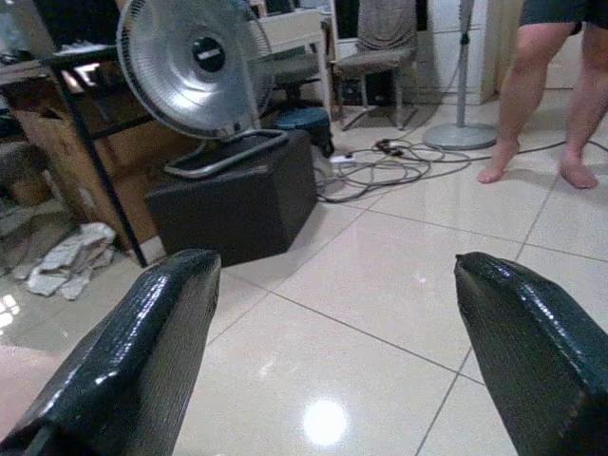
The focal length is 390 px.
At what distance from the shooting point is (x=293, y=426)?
0.734 m

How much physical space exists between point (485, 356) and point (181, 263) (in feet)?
0.236

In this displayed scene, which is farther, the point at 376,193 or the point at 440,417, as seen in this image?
the point at 376,193

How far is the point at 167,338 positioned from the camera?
67 millimetres

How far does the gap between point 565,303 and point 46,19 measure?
1452mm

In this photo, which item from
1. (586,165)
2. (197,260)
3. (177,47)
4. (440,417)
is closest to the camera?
(197,260)

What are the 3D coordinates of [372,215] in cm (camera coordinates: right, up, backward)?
(21.9, 4.4, -130.2)

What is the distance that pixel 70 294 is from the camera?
3.808ft

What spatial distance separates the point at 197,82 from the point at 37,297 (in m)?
0.820

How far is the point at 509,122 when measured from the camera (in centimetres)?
128.8

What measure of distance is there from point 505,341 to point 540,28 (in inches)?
52.32

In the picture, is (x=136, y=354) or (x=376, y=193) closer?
(x=136, y=354)

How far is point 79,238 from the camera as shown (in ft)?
4.160

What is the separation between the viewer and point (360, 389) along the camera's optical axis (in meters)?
0.778

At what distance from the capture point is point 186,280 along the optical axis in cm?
7.6

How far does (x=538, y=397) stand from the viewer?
2.69 inches

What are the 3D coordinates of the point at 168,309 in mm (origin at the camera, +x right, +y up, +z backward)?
(-25, -14, -68)

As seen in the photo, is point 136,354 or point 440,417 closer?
point 136,354

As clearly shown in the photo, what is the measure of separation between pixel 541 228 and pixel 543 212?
0.091 m

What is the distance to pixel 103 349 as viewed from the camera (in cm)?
6.1

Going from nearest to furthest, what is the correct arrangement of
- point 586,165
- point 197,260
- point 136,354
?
point 136,354
point 197,260
point 586,165

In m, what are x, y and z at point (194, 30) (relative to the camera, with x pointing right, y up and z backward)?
(-0.302, 0.528, -1.029)

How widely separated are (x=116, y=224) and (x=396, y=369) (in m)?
0.992
